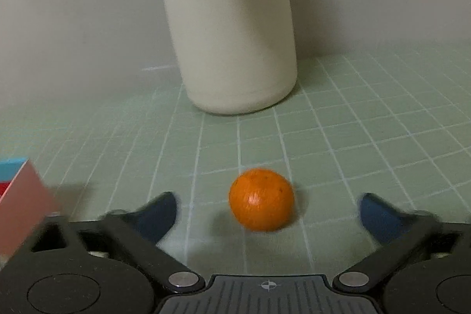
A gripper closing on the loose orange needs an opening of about 3.9 centimeters.
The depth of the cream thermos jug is 23.1 centimeters.
